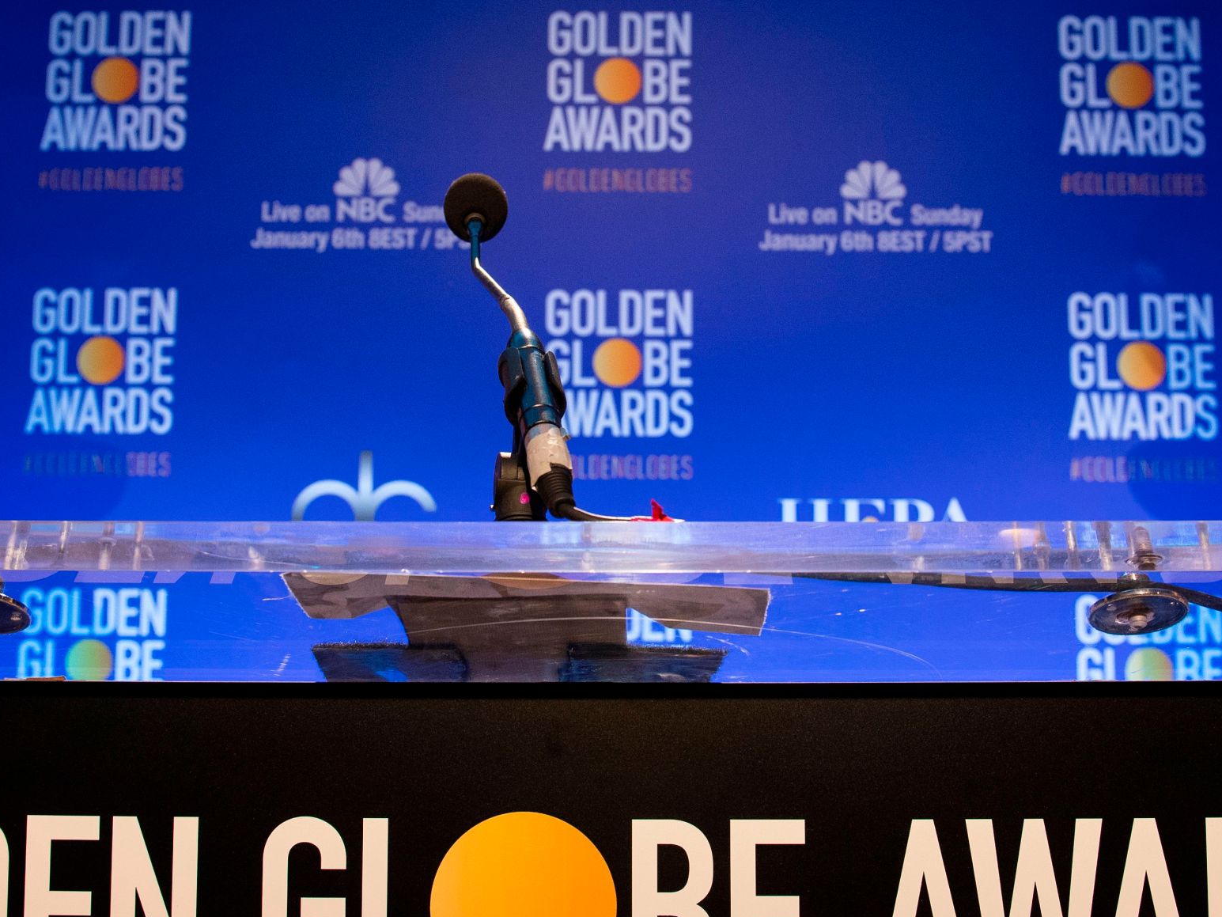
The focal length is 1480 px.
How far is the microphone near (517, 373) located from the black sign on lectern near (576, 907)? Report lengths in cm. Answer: 32.8 cm
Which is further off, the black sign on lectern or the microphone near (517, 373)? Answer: the microphone
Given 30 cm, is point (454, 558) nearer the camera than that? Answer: nope
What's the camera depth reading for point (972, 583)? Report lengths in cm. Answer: 58.5 cm
